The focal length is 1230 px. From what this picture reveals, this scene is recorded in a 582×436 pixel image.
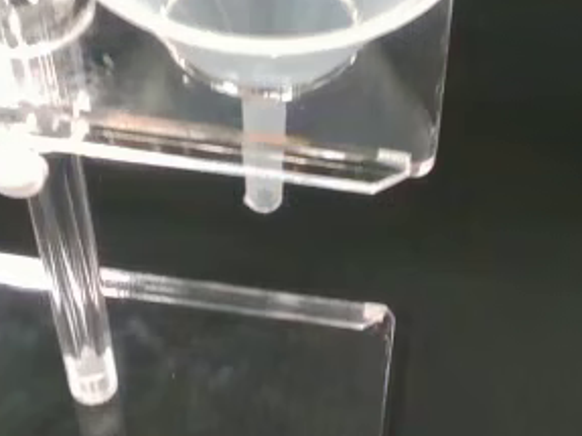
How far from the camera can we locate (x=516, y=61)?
1.764 ft

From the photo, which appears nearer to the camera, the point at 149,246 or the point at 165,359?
the point at 165,359

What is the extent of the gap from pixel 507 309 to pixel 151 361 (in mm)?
132

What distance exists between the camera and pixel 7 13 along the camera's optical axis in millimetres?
281

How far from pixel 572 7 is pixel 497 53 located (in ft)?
0.162

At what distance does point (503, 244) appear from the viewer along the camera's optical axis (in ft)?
1.562

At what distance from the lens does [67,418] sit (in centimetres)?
42.5

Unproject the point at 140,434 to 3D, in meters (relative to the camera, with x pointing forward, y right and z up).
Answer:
(0.422, -0.050, -0.073)

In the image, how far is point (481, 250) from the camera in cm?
47.5

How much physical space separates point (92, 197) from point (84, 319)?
106 mm

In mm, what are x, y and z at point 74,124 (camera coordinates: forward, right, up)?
(267, -46, 20)

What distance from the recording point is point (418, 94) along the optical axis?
0.880 feet

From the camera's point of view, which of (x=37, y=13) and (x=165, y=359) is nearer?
(x=37, y=13)

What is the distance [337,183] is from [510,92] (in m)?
0.280

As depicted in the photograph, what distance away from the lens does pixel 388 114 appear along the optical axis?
0.870 feet

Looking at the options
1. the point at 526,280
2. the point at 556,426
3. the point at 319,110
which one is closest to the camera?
the point at 319,110

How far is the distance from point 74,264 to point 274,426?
0.102m

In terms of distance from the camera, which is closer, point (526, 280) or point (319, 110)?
point (319, 110)

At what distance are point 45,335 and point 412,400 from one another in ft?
0.431

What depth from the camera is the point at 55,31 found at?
0.280 m

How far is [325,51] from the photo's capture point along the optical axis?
9.13 inches

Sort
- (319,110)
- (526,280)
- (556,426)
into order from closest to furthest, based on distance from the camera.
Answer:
(319,110) → (556,426) → (526,280)

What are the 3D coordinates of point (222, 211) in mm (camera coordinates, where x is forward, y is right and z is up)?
(482, -27, 2)
